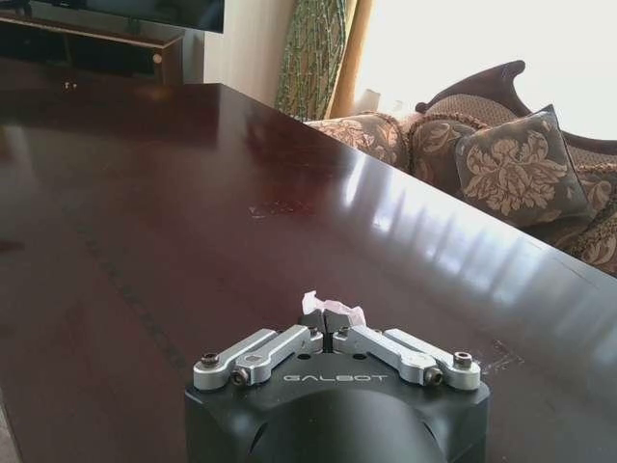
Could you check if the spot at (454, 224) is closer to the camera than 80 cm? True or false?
True.
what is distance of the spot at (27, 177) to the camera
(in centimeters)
Approximately 33.1 cm.
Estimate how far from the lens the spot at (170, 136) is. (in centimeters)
Approximately 45.5 cm.
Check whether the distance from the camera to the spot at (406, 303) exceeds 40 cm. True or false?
False.
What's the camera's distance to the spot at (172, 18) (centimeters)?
Approximately 201.5 cm.
